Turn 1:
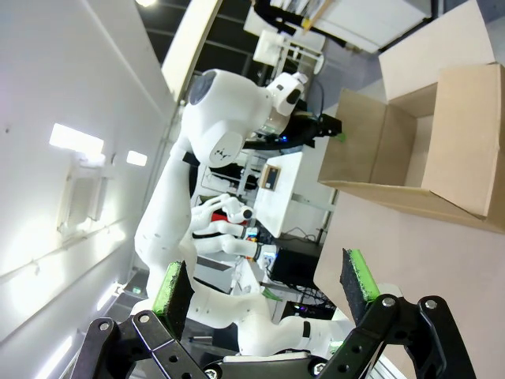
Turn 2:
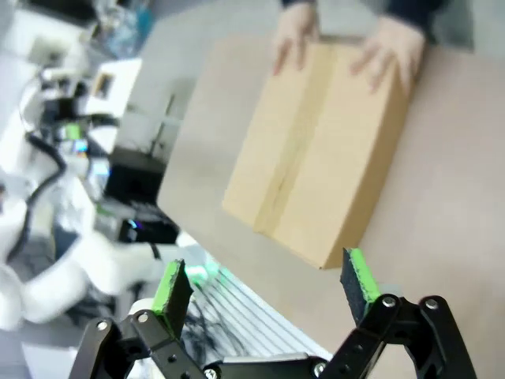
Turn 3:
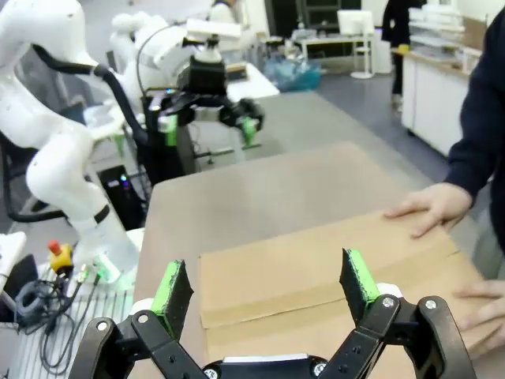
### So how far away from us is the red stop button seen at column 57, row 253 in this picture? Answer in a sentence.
The scene depth at the red stop button seen at column 57, row 253 is 72 centimetres.

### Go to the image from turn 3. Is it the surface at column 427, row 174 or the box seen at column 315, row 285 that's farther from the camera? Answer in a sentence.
Given the surface at column 427, row 174 and the box seen at column 315, row 285, the farther one from the lens is the surface at column 427, row 174.

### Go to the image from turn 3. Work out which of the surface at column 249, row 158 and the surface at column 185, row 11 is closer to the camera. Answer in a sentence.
Measured from the camera, the closer of the surface at column 249, row 158 and the surface at column 185, row 11 is the surface at column 249, row 158.

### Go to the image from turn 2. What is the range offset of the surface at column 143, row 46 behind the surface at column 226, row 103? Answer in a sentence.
The depth of the surface at column 143, row 46 minus the depth of the surface at column 226, row 103 comes out to 267 centimetres.

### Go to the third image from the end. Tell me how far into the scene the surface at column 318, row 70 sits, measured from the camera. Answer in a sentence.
The surface at column 318, row 70 has a depth from the camera of 452 centimetres.

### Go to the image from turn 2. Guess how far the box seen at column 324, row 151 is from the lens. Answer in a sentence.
The range from the camera to the box seen at column 324, row 151 is 43 centimetres.

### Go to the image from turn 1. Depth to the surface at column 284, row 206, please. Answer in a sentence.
Seen from the camera, the surface at column 284, row 206 lies at a depth of 185 centimetres.

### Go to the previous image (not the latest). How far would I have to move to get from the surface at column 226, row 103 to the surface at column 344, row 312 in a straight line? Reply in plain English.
Straight-line distance, the surface at column 226, row 103 to the surface at column 344, row 312: 60 centimetres.

